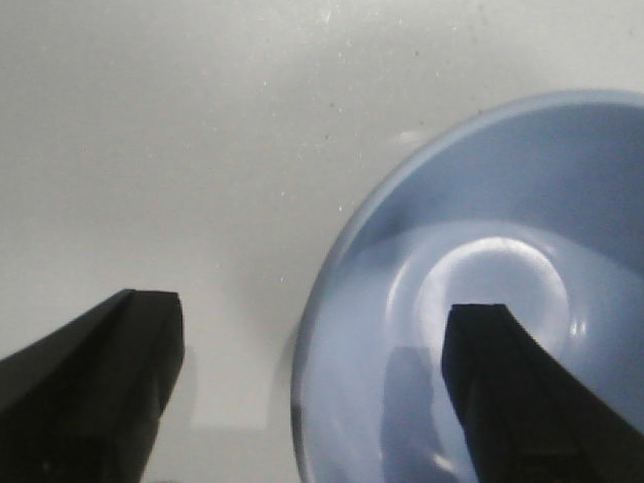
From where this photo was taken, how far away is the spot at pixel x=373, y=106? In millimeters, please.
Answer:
166mm
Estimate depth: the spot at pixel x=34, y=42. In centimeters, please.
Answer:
16.0cm
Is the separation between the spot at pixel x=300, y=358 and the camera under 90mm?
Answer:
No
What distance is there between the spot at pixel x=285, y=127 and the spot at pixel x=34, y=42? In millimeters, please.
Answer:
85mm
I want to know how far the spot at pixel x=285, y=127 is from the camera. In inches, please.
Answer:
6.5in
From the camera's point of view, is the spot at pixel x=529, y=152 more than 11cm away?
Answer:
Yes
